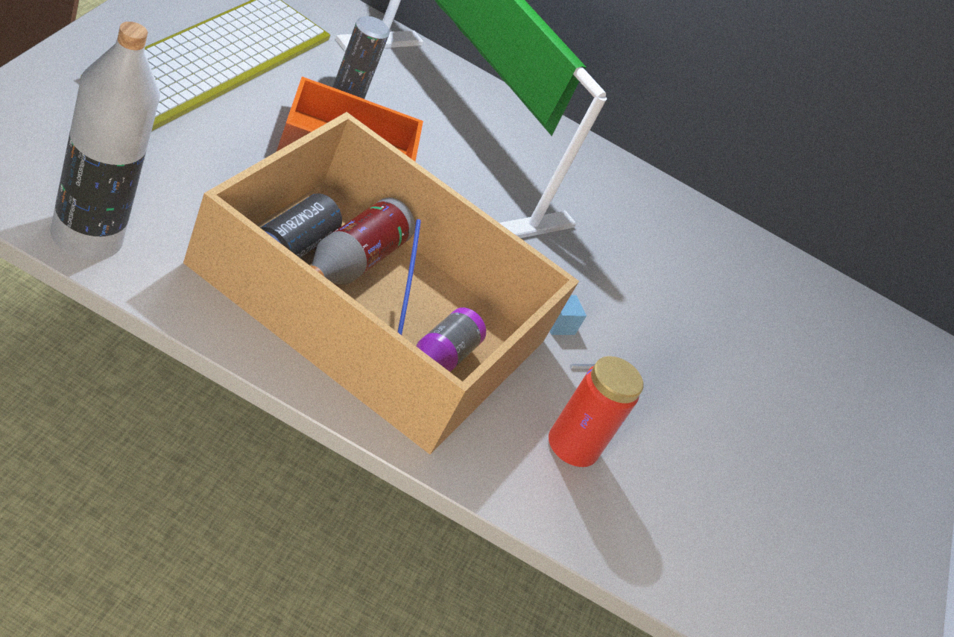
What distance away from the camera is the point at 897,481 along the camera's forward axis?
6.068 feet

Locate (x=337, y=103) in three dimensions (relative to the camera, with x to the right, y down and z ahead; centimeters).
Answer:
(-20.8, -32.2, 191.6)

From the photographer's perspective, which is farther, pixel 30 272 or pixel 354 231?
pixel 354 231

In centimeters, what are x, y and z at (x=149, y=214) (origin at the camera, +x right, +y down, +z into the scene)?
(-42.5, -13.5, 166.1)

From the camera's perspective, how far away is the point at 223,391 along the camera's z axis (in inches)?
102.96

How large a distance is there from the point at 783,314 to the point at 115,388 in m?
1.301

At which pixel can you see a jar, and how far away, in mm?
[595, 411], 1557 mm

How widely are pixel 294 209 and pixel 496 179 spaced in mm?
426

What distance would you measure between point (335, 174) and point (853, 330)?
0.882 meters

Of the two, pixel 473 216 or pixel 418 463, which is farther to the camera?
pixel 473 216

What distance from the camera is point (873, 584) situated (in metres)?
1.682

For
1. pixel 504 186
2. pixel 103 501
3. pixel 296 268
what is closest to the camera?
pixel 296 268

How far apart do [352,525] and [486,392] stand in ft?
3.173

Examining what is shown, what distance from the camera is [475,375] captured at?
1.500 meters

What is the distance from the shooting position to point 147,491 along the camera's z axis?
2382mm

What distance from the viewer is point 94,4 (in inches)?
132.38

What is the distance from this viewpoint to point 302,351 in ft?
5.198

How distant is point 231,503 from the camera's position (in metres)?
2.434
